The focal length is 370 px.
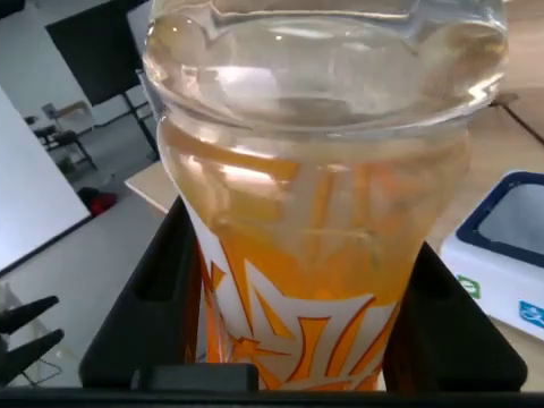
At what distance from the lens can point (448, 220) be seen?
0.424 metres

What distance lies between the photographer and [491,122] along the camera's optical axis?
573 mm

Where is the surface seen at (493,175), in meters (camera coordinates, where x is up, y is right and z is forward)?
(0.036, 0.275, 0.469)

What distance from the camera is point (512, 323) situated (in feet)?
0.943

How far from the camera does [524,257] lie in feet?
0.902

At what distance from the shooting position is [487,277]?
29.0 centimetres

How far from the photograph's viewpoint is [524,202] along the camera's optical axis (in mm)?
314

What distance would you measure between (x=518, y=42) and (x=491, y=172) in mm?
270

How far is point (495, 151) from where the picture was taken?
509mm

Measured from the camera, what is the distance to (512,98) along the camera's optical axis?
2.007ft

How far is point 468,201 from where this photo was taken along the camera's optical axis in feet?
1.455

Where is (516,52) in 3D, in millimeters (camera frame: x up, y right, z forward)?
(241, 388, 600)

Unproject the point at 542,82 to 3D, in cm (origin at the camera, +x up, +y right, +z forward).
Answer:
(19.2, 42.5, 59.6)
